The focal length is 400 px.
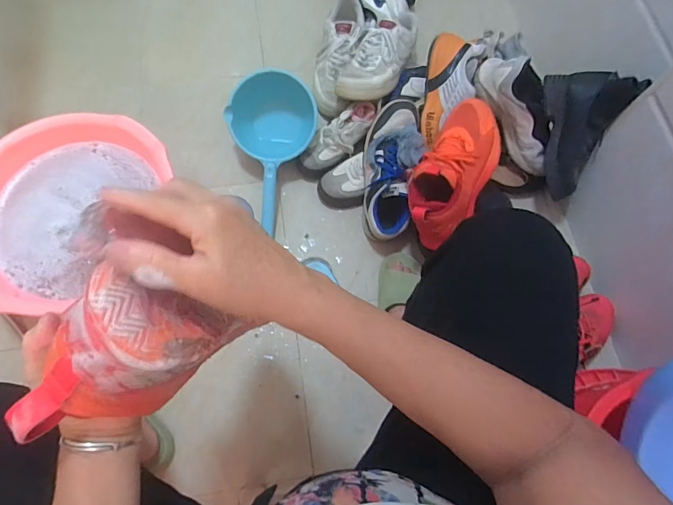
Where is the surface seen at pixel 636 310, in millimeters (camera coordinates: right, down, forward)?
(568, 110, 790)

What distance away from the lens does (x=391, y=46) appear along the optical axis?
0.87m

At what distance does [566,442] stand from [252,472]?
24.40 inches

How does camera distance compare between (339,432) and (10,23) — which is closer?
(339,432)

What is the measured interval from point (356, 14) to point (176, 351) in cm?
96.9

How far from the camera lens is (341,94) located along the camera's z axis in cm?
85.9

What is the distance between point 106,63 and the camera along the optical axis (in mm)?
957

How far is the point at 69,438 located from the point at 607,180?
0.93 m

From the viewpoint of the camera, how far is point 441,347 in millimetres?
280

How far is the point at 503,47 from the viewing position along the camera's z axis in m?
0.90

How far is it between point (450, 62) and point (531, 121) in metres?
0.21

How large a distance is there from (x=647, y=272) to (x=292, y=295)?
0.77m

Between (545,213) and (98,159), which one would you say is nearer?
(98,159)

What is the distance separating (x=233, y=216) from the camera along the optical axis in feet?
0.84

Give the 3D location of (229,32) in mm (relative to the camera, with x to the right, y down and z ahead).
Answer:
(-279, -570, 1024)

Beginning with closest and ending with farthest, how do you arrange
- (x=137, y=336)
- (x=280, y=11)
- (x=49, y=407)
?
(x=137, y=336) < (x=49, y=407) < (x=280, y=11)

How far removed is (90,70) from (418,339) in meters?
1.06

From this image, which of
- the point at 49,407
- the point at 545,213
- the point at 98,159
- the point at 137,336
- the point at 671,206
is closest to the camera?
the point at 137,336

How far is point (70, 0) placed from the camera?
3.364ft

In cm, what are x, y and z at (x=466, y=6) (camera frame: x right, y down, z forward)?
(34.4, -65.7, 107.7)

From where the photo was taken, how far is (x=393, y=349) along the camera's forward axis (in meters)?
0.27

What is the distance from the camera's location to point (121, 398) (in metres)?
0.27
